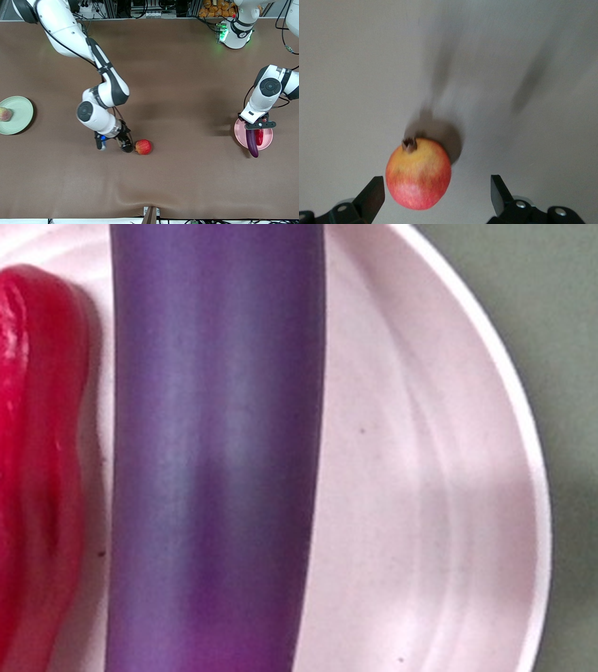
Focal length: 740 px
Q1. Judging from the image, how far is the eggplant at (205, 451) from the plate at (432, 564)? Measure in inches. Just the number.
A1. 3.2

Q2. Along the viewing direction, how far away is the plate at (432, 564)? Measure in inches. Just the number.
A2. 7.0

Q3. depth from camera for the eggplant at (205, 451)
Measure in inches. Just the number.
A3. 4.6

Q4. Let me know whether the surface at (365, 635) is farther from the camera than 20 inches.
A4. nope

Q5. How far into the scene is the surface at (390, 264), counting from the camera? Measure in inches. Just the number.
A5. 6.7

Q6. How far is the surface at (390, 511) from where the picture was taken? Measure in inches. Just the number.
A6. 7.2

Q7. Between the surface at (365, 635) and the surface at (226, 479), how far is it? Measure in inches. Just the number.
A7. 3.3

